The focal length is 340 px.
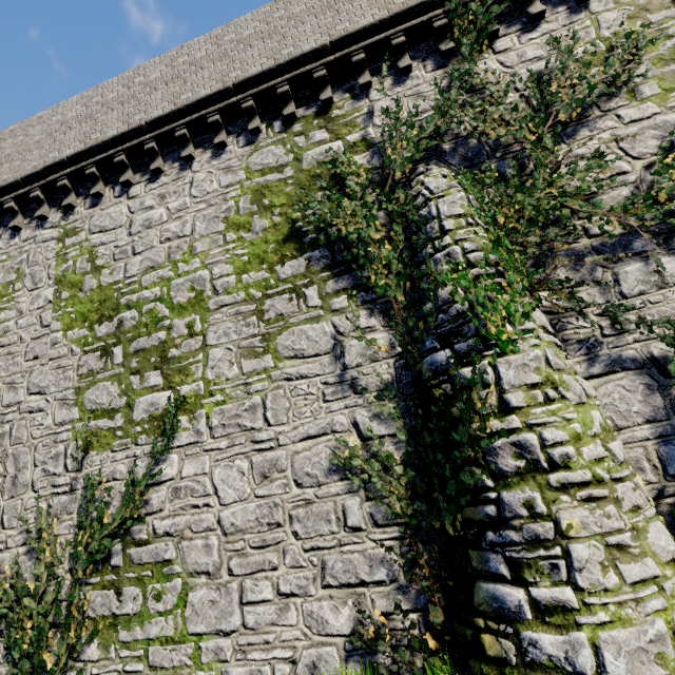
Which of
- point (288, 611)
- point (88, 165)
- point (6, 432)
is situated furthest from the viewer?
point (88, 165)

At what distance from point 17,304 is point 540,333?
12886 mm

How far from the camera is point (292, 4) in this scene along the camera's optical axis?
9133 mm

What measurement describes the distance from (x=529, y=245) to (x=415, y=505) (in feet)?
16.4

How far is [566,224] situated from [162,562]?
32.3 ft

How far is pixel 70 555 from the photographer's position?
7.09 m

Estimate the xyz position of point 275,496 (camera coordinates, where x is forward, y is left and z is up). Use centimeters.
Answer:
(636, 116, -299)

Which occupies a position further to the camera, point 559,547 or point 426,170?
point 426,170

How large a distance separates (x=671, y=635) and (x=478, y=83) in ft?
31.7

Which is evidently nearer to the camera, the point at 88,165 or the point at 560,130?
the point at 560,130

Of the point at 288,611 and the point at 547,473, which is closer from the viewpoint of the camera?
the point at 547,473

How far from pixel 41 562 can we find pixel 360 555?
6.77 metres

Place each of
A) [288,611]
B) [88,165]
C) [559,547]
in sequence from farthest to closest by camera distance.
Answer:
1. [88,165]
2. [288,611]
3. [559,547]

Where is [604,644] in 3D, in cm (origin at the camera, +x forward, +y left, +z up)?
(375, -297, -341)

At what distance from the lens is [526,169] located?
681cm

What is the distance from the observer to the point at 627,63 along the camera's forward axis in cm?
686

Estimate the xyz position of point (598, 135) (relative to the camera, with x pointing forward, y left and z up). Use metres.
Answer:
(6.62, -5.12, 3.96)

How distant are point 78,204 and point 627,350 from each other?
13.8m

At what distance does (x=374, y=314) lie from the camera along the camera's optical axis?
680 centimetres

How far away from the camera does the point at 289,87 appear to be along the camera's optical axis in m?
8.73

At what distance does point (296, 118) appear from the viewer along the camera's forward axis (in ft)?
28.5

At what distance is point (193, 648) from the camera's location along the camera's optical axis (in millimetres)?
6023

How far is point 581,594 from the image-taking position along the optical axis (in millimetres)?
4004
